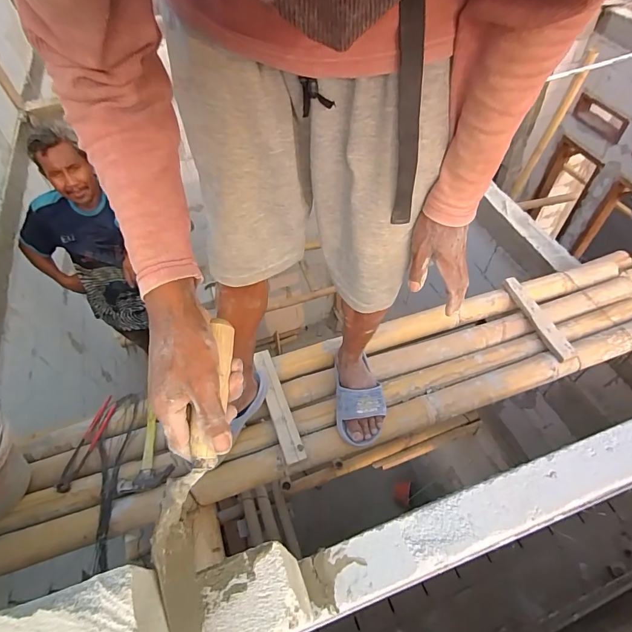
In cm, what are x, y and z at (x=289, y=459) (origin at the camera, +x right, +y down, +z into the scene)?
(-5.6, 31.7, 82.5)

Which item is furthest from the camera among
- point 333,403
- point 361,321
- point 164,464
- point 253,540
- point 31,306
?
point 253,540

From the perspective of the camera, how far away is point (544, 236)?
1.420 m

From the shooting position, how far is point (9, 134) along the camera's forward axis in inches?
75.97

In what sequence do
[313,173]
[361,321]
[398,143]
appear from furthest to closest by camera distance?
1. [361,321]
2. [313,173]
3. [398,143]

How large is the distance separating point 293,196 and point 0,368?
1427mm

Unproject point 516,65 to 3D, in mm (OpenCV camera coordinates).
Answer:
(179, -223, 360)

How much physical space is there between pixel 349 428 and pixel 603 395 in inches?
39.34

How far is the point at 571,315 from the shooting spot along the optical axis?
1.060m

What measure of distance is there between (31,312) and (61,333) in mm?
227

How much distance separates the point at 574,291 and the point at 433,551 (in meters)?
0.916

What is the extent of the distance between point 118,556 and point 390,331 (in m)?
0.809

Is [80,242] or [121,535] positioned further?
[80,242]

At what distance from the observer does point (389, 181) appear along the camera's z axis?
0.472m

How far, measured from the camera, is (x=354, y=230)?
535mm

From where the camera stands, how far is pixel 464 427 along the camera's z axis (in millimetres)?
2173

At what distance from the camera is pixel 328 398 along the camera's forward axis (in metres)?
0.957

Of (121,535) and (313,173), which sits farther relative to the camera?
(121,535)

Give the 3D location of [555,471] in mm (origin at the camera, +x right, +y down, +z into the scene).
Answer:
(367, 239, 573)

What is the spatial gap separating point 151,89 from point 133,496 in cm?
78.5

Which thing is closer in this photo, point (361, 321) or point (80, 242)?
point (361, 321)

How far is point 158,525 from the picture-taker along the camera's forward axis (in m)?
0.297

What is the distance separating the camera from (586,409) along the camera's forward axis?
1356 millimetres
